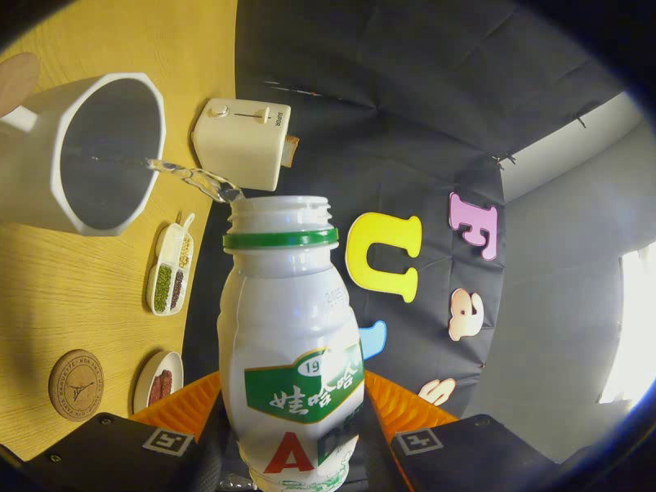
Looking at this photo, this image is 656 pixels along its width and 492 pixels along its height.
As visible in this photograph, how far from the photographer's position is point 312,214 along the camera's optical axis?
90 millimetres

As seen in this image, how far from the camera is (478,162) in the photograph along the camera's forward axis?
4.419 feet

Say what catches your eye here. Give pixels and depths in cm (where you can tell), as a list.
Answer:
- wooden table (13, 304)
- thin clear stream (193, 177)
- cream toaster (242, 142): 53.9 cm
- white octagonal cup (13, 165)
- round cork coaster (76, 384)
- white drink bottle (291, 345): 7.8 cm

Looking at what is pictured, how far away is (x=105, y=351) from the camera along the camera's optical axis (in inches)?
9.06

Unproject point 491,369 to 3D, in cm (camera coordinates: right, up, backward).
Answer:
(90.9, -71.9, -109.6)

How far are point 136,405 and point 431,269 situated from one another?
1115mm

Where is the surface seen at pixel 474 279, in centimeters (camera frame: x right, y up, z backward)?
(71.2, -16.6, -115.0)

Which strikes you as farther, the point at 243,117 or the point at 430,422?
the point at 243,117

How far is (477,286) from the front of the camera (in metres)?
1.148

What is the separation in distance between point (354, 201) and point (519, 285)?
123.1 cm

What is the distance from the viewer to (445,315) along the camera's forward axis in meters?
1.048

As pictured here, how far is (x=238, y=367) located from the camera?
3.07 inches

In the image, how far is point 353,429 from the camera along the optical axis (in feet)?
0.298

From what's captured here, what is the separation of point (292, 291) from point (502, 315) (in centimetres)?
157.0

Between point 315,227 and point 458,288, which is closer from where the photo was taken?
point 315,227

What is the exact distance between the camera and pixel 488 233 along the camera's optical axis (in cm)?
125.5

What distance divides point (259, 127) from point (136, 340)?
558mm
